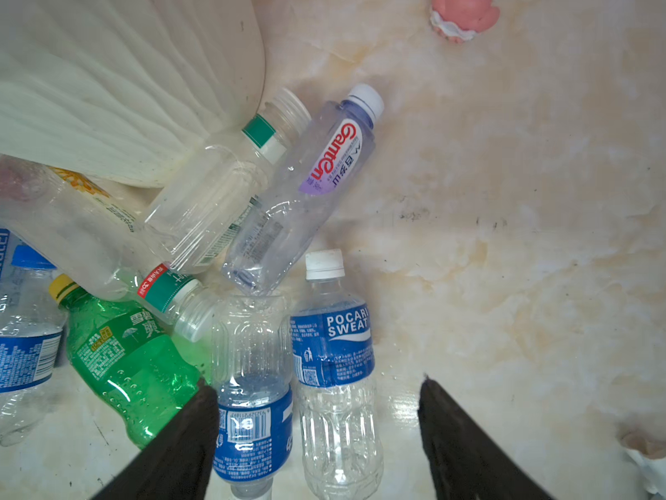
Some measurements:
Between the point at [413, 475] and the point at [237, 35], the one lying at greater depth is the point at [413, 475].
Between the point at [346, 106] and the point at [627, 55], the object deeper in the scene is the point at [627, 55].
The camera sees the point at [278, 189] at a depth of 221 mm.
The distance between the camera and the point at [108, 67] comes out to 125 mm.
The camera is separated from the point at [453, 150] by 262 mm.
